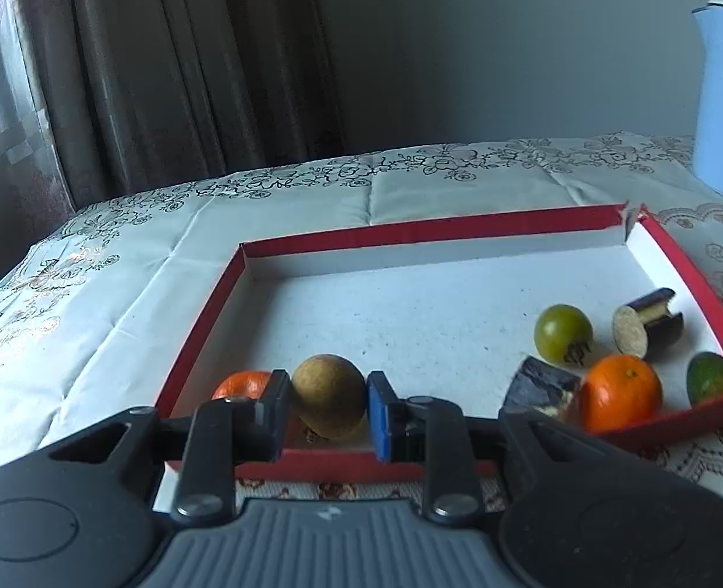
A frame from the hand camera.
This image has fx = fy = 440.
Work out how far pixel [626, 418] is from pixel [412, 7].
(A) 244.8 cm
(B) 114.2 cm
B
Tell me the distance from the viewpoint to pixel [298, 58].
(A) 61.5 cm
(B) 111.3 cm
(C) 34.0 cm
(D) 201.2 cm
B
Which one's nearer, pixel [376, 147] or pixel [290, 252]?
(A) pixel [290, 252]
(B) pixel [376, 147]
A
